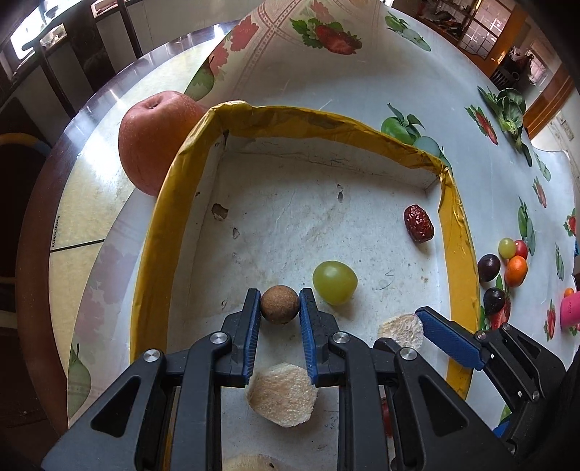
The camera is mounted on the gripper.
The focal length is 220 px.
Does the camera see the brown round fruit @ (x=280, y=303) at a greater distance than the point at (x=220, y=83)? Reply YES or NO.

NO

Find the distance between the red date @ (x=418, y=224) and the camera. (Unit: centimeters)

14

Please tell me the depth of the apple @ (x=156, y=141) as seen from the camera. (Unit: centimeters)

11

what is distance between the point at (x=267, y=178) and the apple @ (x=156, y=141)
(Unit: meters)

0.08

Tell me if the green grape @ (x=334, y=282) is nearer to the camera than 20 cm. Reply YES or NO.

YES

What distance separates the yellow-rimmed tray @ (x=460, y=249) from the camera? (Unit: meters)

0.12

